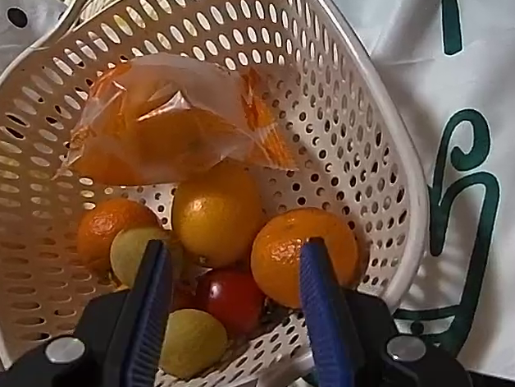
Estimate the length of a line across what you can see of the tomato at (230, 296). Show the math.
Actual span ≈ 2.9 cm
Endpoints: (204, 274), (259, 321)
Span in the image = √((259 - 204)² + (321 - 274)²) = 72 px
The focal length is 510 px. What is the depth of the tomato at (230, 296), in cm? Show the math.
Depth = focal length · actual span / span in the image = 510 · 2.9 / 72 = 20.5 cm
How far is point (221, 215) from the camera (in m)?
0.193
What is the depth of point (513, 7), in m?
0.211
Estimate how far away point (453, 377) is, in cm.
6.8
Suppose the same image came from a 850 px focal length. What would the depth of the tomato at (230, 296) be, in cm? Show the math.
Depth = focal length · actual span / span in the image = 850 · 2.9 / 72 = 34.2 cm
